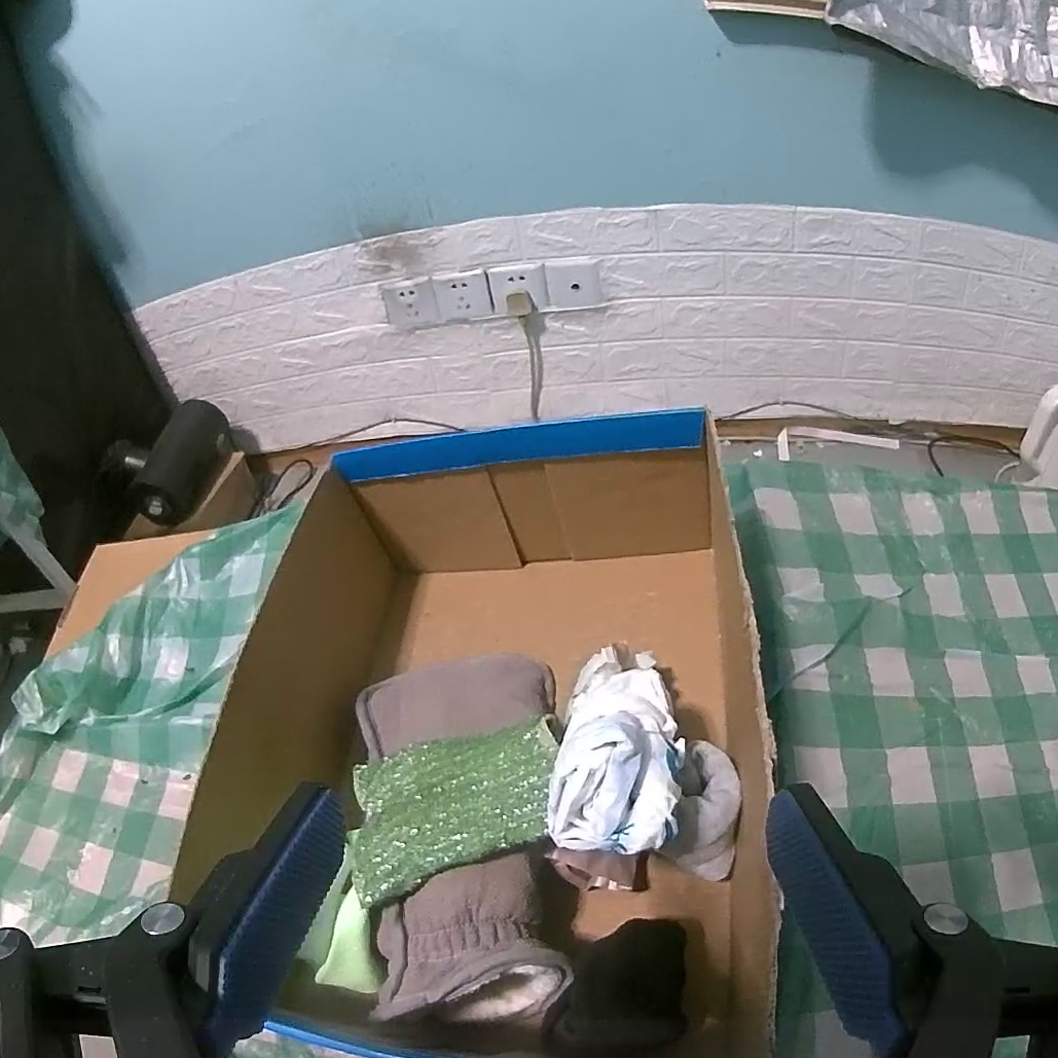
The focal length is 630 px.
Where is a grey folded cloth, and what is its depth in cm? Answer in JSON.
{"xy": [454, 692], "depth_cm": 33.9}
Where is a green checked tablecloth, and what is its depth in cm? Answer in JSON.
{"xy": [1020, 666], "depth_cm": 33.3}
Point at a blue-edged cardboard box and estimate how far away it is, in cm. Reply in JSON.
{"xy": [454, 533], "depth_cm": 39.8}
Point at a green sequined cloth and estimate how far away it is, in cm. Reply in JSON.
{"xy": [454, 795], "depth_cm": 25.9}
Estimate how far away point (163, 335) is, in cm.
91.2
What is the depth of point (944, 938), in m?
0.063
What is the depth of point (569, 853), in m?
0.260
